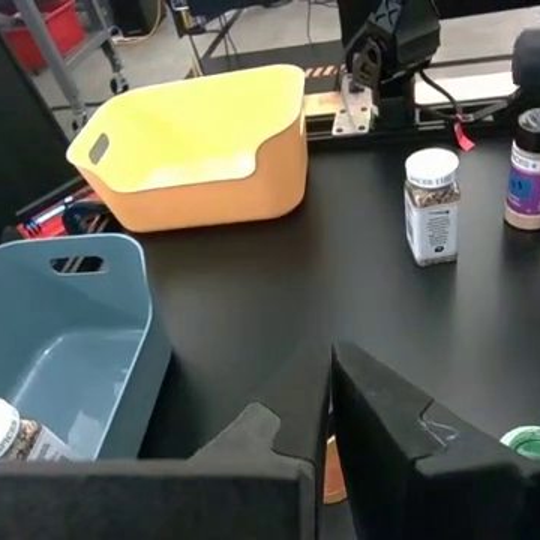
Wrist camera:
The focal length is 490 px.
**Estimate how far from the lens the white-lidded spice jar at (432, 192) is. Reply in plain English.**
In camera coordinates, the white-lidded spice jar at (432, 192) has a depth of 0.43 m.

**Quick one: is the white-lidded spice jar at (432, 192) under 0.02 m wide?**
Nope

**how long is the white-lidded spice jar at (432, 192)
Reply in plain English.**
Tip to tip, the white-lidded spice jar at (432, 192) measures about 0.11 m.

